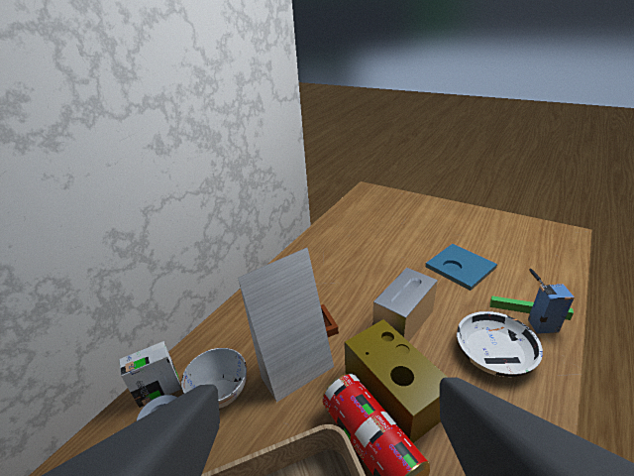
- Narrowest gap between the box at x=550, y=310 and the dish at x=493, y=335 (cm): 2.3
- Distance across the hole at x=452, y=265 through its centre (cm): 3.3
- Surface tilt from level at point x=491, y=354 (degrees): 0
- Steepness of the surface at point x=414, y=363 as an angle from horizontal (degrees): 0
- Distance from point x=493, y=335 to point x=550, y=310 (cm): 8.4
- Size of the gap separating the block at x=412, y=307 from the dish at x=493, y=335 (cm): 5.0
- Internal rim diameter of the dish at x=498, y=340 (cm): 10.2
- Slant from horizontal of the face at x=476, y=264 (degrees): 0
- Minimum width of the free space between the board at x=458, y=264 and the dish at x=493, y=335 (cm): 7.4
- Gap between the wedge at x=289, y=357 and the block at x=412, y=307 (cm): 8.4
